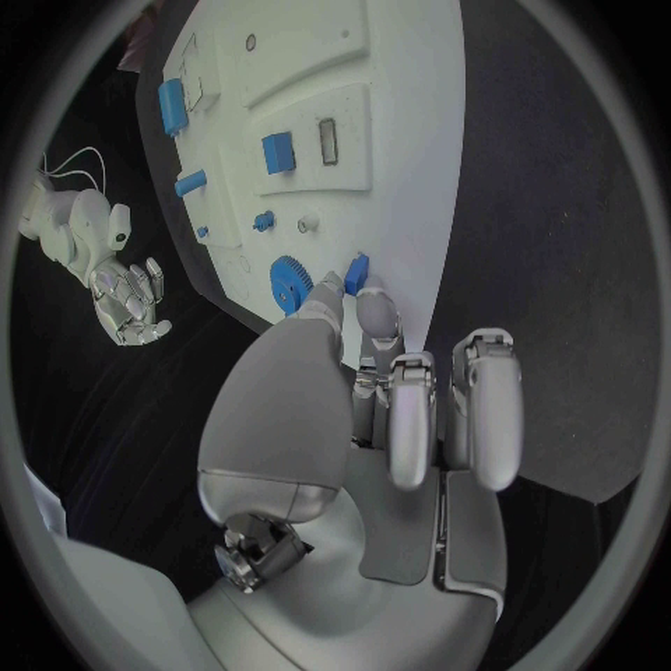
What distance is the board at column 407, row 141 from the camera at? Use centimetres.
8.2
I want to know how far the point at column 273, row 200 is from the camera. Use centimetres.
16.0
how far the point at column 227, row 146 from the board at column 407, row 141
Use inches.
7.4
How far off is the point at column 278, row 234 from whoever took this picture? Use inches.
7.2
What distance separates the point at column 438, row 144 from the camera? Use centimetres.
7.5
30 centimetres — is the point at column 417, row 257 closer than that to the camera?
yes
